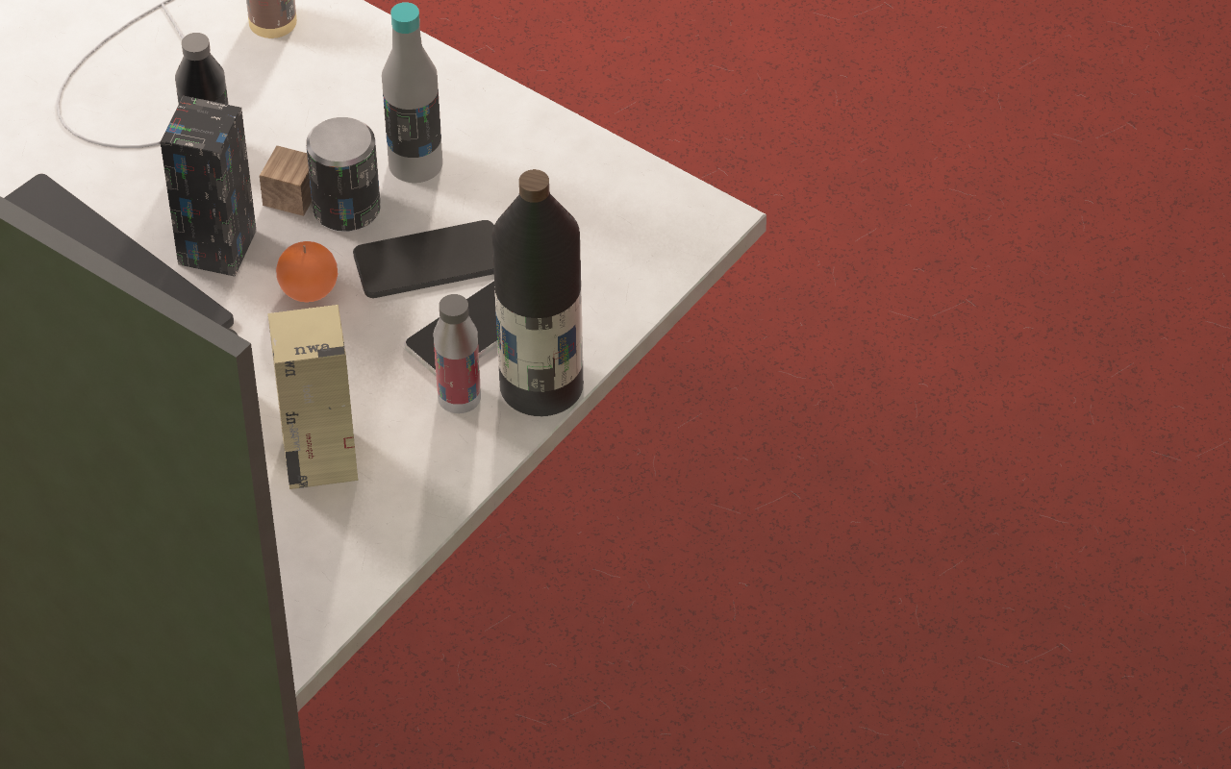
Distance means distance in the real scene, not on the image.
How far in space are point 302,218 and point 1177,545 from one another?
1182mm

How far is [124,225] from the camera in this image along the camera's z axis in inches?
161.66

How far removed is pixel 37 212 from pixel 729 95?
4.133 feet

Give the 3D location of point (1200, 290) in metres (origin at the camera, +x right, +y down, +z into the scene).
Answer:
(0.750, -0.120, 4.837)

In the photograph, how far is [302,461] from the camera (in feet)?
12.58

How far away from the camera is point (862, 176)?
195.76 inches

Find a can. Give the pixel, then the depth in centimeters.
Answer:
(343, 174), 402.3 centimeters

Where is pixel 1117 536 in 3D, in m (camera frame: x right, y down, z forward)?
(0.610, 0.185, 4.581)

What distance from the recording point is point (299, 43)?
4.29 metres

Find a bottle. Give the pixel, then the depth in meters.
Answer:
(538, 301), 3.788 meters

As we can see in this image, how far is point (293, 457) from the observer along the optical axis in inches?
150.68

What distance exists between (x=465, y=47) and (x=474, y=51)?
1.4 centimetres

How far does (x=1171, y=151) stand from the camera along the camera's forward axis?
499.7 cm

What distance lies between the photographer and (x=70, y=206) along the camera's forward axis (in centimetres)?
410.9

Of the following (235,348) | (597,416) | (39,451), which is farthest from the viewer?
(597,416)

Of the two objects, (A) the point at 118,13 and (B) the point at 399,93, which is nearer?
(B) the point at 399,93

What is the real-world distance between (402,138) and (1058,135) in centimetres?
123.8

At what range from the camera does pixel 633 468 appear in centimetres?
465.6

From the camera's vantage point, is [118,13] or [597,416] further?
[597,416]
